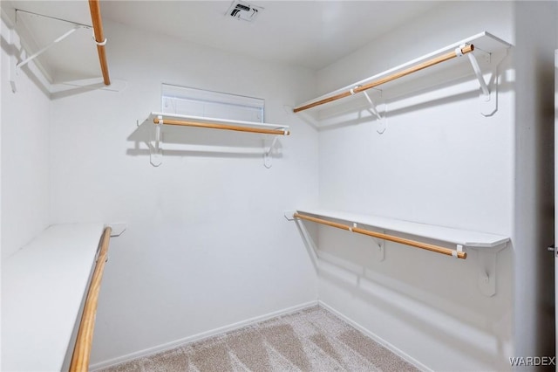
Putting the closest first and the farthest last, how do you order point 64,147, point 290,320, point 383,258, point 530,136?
point 530,136, point 64,147, point 383,258, point 290,320

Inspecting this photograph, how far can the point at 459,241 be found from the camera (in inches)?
56.2

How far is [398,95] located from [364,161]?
22.3 inches

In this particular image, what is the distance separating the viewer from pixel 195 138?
2.31 m

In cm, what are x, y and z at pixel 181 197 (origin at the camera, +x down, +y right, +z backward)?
(9, -76, -227)

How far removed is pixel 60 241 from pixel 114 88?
114 centimetres

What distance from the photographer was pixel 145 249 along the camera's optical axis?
2.15 meters

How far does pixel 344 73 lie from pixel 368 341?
7.41 ft

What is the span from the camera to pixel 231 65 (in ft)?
8.14

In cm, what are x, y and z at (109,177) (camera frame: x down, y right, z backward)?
(-6, -118, -202)

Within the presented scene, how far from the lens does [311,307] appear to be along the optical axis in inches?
113

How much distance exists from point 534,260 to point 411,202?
2.35 feet

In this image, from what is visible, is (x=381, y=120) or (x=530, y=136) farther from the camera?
(x=381, y=120)

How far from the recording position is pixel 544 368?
1.65 m

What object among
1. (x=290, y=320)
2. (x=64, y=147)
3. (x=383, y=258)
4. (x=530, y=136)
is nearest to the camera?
(x=530, y=136)

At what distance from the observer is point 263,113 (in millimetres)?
2645

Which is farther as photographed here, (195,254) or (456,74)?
(195,254)

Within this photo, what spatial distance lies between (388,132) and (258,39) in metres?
1.24

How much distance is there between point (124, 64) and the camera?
207cm

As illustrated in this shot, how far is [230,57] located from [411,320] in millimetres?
2485

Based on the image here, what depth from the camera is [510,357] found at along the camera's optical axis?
1.50 m

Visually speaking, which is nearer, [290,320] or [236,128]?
[236,128]

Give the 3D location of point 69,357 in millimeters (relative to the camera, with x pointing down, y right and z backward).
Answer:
(569, -696, -961)
